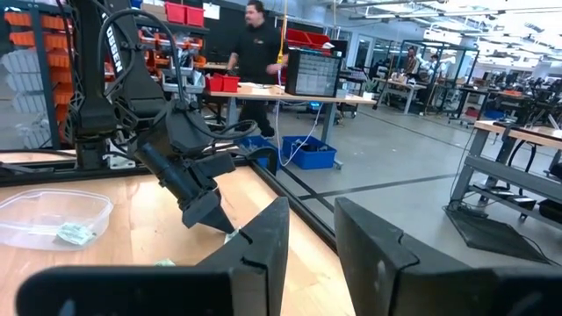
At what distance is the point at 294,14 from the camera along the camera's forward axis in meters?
5.131

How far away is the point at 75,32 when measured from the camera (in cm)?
47.6

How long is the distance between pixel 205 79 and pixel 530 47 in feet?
19.242

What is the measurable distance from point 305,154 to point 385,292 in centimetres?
280.5

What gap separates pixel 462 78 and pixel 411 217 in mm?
4418

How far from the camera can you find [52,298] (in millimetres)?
36

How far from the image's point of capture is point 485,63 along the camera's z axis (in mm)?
5255

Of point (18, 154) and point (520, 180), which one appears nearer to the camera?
point (18, 154)

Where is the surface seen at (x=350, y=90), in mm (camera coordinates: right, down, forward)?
(750, -756, 3115)

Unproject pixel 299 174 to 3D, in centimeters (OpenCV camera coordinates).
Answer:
(16.4, 14.2, 280.3)

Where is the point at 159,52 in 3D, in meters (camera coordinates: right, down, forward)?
(-0.859, -0.752, 1.976)

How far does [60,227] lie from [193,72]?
72.60 inches

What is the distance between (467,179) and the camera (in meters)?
2.378

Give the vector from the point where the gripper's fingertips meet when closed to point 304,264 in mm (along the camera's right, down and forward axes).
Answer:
(24, 147, 340)

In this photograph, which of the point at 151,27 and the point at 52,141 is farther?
the point at 52,141

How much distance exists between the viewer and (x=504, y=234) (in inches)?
90.76

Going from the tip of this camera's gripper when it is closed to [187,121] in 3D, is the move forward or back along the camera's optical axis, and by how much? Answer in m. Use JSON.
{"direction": "forward", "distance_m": 0.285}

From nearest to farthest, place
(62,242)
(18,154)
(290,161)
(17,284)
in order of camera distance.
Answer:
(17,284), (62,242), (18,154), (290,161)

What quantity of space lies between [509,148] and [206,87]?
244.7 cm

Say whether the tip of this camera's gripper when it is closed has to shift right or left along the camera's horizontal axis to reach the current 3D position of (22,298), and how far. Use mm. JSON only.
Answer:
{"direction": "left", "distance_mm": 44}

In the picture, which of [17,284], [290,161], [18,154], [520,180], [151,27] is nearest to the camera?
[17,284]

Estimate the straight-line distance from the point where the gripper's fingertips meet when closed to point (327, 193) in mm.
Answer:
2446

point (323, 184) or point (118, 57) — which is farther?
point (323, 184)

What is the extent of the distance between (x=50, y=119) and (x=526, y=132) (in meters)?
3.472

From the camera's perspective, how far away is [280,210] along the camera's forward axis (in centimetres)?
9.1

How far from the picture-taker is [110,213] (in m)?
0.501

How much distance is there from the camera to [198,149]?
15.58 inches
